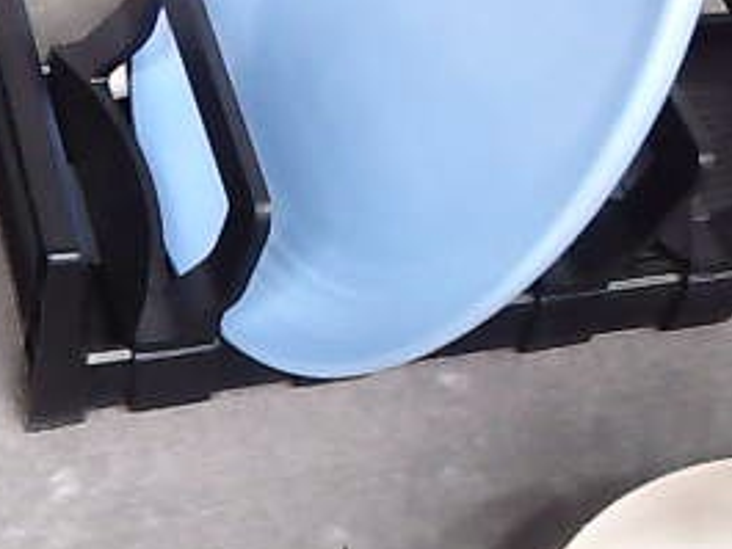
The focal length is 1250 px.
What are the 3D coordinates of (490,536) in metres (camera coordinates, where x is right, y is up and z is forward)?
(0.036, -0.075, 0.361)

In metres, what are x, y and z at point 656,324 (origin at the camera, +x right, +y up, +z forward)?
(0.093, -0.017, 0.419)

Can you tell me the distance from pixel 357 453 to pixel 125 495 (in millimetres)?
70

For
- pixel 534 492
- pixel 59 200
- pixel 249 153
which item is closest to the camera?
pixel 59 200

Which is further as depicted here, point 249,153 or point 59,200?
point 249,153

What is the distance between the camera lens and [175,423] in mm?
353

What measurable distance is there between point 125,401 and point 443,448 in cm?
9.6

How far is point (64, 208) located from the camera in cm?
28.7

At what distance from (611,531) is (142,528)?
0.422ft

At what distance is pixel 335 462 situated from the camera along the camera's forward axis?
36.1cm

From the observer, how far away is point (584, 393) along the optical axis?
40.0cm

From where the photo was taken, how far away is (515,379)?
0.396 m

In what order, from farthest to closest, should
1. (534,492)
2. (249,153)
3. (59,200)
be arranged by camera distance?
(534,492) > (249,153) > (59,200)

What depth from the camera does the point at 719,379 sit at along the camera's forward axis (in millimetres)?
418

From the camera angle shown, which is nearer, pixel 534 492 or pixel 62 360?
pixel 62 360

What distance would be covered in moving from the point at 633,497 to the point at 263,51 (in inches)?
6.61

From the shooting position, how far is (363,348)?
30.5cm

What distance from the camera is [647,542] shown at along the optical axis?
354 millimetres

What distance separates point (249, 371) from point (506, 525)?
8.7 centimetres

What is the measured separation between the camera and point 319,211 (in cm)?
35.7

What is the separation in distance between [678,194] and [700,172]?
10 mm

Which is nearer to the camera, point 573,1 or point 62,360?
point 573,1

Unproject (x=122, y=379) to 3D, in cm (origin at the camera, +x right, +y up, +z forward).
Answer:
(-6.7, -2.9, 34.2)
